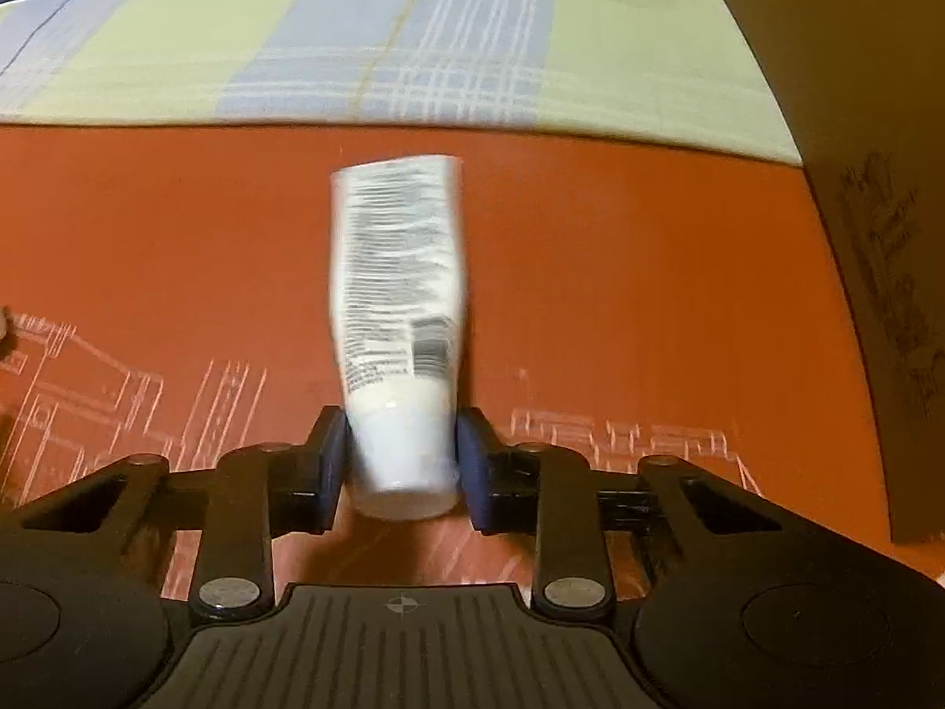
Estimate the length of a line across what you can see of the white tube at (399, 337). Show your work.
Physical span ≈ 3.2 cm
Edges: (334, 337), (461, 337)
Span in pixels = 461 - 334 = 127 px
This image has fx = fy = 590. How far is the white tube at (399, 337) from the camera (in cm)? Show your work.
Depth = focal length * physical span / span in pixels = 590 * 3.2 / 127 = 14.9 cm
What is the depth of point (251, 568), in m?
0.062
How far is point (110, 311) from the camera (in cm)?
21.5
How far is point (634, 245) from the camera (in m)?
0.199
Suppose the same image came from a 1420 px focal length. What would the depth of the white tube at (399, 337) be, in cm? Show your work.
Depth = focal length * physical span / span in pixels = 1420 * 3.2 / 127 = 35.8 cm
